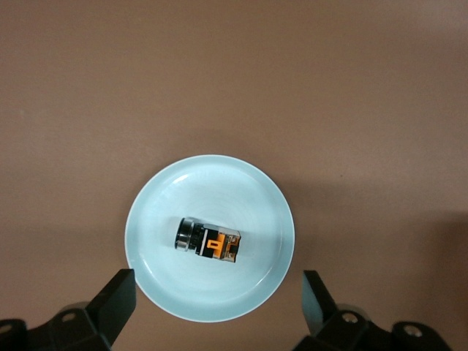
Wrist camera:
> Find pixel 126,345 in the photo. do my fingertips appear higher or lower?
Higher.
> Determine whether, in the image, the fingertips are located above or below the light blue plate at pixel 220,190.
Below.
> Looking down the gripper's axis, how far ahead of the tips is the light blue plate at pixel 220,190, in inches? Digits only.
6
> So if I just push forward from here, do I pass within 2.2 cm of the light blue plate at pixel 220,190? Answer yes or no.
No.
